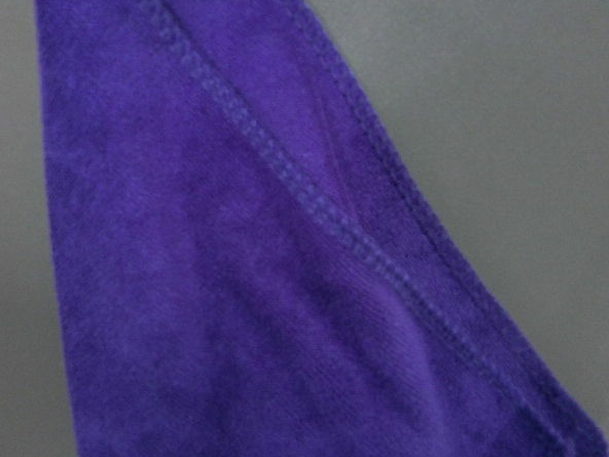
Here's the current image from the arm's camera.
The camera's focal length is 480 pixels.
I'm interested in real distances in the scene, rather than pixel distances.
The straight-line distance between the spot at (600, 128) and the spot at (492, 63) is 1.5 inches.
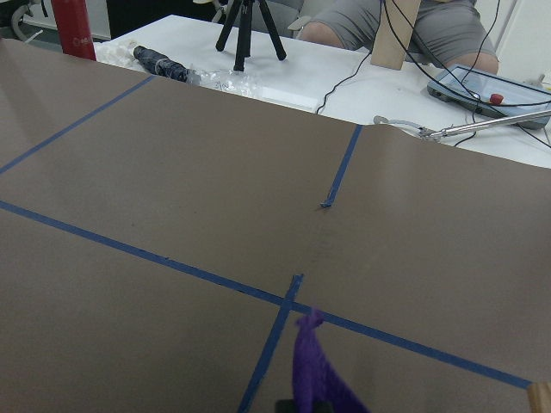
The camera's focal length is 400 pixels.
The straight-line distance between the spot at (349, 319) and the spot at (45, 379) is 10.4 inches.
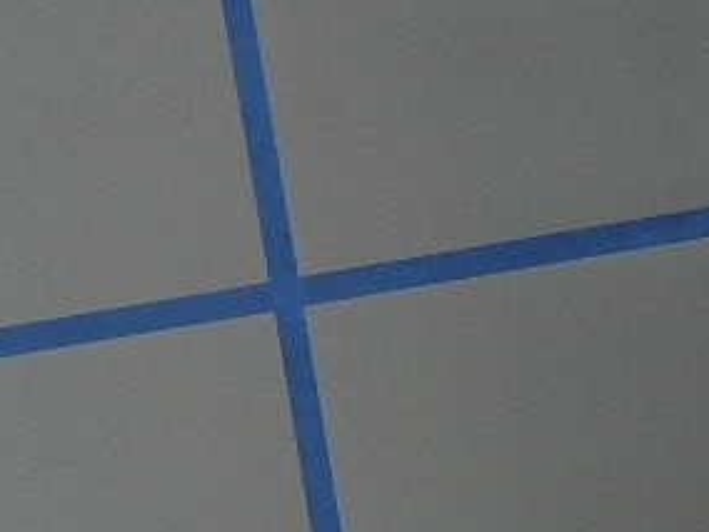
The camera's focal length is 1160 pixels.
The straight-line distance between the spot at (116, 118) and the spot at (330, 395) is 4.7 inches.
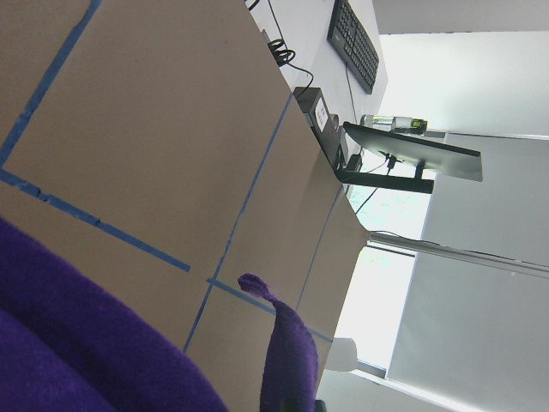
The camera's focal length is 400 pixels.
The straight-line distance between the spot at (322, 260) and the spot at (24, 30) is 35.5 inches.
